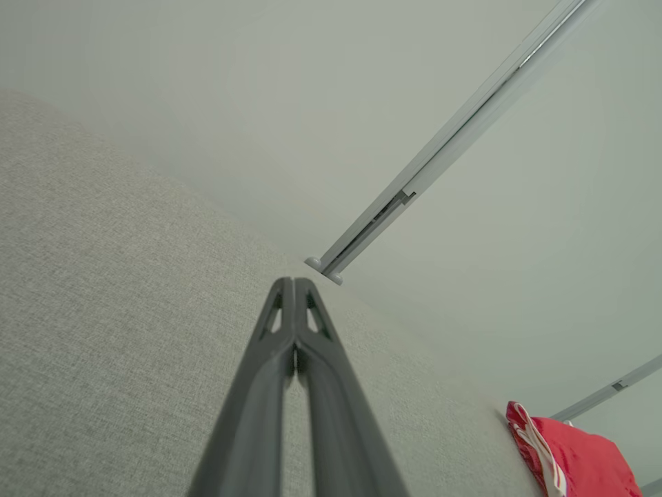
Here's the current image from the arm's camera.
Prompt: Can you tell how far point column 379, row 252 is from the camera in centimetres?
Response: Looks like 84 cm.

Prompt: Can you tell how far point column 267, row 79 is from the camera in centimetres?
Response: Looks like 62 cm.

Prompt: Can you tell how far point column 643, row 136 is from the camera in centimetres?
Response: Looks like 69 cm.

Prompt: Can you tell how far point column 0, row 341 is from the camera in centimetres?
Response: Looks like 15 cm.

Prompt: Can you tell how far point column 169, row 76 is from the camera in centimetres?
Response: Looks like 61 cm.

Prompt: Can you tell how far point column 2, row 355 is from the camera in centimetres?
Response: Looks like 15 cm.

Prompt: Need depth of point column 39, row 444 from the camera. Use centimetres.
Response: I'd estimate 14 cm.

